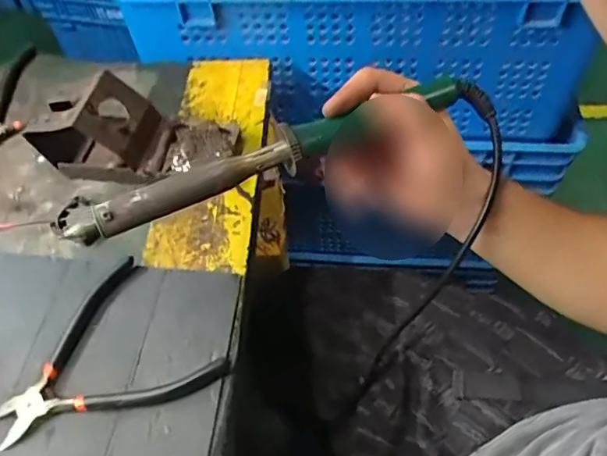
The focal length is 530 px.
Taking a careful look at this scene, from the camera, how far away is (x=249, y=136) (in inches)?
21.06

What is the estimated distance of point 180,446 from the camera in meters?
0.35

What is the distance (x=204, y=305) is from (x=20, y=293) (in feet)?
0.48

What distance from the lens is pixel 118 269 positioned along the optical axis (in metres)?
0.43

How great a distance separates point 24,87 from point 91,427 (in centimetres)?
37.4

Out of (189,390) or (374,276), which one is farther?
(374,276)

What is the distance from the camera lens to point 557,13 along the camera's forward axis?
0.54 metres

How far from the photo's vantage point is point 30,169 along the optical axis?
1.724ft

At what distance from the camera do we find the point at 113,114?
0.50 metres

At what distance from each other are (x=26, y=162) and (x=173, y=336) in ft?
0.84

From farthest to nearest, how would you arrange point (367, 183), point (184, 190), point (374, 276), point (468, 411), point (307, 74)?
1. point (307, 74)
2. point (374, 276)
3. point (468, 411)
4. point (367, 183)
5. point (184, 190)

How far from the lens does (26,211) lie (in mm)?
487

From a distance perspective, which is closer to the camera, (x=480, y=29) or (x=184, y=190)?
(x=184, y=190)

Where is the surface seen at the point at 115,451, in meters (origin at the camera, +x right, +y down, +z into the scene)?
(-0.123, 0.147, 0.352)

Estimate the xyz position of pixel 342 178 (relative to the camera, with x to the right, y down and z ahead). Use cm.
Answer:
(2.5, -3.3, 35.1)

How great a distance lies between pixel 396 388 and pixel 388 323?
63 millimetres

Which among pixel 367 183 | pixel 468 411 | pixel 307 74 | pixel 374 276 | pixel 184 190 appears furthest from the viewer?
pixel 307 74

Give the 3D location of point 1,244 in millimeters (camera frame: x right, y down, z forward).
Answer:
(-259, 14, 458)

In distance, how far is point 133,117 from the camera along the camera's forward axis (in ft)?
1.56

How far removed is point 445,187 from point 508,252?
0.248ft

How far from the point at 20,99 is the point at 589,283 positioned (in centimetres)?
57.6

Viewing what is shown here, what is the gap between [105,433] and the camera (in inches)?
14.04

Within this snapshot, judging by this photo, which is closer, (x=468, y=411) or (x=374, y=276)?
(x=468, y=411)
